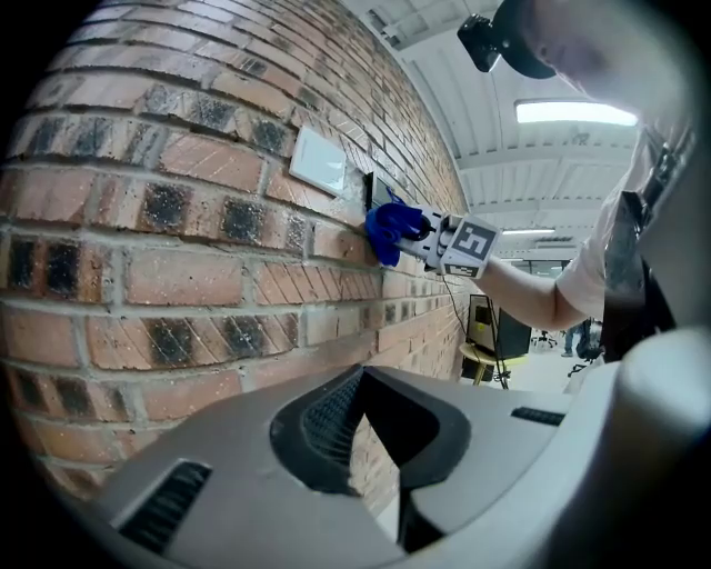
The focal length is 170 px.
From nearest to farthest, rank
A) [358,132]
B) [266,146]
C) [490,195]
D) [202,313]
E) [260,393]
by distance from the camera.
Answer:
1. [260,393]
2. [202,313]
3. [266,146]
4. [358,132]
5. [490,195]

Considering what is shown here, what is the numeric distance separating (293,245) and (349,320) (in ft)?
0.50

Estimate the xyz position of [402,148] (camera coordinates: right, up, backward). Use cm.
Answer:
(14.1, 42.0, -43.0)

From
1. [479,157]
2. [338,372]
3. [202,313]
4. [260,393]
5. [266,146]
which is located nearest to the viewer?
[260,393]

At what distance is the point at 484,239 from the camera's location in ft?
0.67

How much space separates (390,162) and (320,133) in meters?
0.23

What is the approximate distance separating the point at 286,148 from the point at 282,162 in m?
0.02

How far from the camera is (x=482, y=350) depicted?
3.840 ft

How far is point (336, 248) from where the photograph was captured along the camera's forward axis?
0.25 metres

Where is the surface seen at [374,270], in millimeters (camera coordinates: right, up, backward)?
(35, 25, -328)

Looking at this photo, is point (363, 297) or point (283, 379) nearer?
point (283, 379)

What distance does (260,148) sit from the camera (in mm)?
151

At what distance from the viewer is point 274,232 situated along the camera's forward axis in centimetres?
17.9

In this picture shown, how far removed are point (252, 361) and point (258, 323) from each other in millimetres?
45

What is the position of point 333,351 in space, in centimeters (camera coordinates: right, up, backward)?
(-3.7, -10.9, -25.3)

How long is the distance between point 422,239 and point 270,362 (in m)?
0.29

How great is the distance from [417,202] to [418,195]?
3.8cm

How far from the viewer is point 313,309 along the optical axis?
0.22 metres

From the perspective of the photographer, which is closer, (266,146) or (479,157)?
(266,146)

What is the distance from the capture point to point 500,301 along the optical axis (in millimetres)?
270

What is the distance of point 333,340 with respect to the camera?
0.827 feet

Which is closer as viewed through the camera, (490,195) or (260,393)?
(260,393)

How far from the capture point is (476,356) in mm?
1120
